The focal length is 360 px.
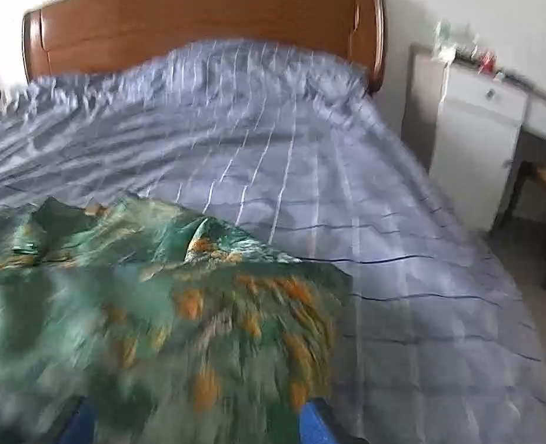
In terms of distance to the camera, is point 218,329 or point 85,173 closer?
point 218,329

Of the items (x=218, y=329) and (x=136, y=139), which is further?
(x=136, y=139)

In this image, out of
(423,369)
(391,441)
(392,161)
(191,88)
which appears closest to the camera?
(391,441)

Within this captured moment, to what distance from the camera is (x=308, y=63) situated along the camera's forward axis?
4.264 feet

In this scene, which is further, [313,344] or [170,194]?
[170,194]

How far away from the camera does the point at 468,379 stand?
0.252 m

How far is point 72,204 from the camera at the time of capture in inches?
19.28

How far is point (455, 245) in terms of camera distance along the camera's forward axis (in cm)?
43.3

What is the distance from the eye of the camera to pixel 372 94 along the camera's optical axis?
1.581 metres

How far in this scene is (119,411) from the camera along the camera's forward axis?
174 millimetres

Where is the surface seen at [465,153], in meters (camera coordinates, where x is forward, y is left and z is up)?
(1.371, -0.821, 0.323)

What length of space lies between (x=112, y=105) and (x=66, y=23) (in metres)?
0.810

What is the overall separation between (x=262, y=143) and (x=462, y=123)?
1.022 meters

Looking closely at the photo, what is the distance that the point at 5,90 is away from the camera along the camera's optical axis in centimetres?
172.5

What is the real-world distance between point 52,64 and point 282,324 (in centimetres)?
194.7

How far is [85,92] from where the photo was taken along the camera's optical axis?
1310 millimetres

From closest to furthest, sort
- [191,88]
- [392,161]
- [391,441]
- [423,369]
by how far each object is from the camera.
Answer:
[391,441], [423,369], [392,161], [191,88]

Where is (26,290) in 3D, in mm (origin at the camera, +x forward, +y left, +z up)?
(256, 209, -51)

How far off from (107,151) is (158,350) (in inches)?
23.99

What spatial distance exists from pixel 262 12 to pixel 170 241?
4.876 feet

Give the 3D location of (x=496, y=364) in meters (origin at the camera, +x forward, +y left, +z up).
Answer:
(0.265, -0.209, -0.109)

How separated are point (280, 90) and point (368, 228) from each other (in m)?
0.886

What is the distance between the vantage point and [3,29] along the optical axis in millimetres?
1518
